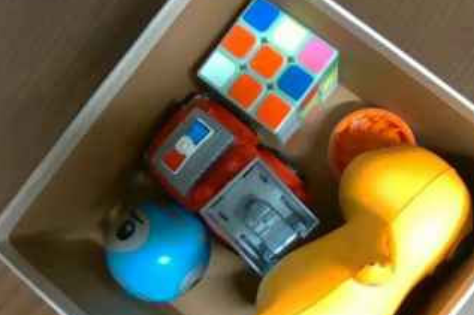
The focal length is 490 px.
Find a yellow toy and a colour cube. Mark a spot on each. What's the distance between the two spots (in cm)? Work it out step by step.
Yellow toy: at (335, 287), depth ≈ 20.4 cm
Colour cube: at (269, 67), depth ≈ 25.9 cm
Gap across the image ≈ 11.1 cm
Depth gap = 25.9 − 20.4 = 5.5 cm
Distance = √(gap across the image² + depth gap²) = √(11.1² + 5.5²) = 12.4 cm
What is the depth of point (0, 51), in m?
0.334
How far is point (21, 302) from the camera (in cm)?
32.5
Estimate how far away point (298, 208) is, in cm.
23.2
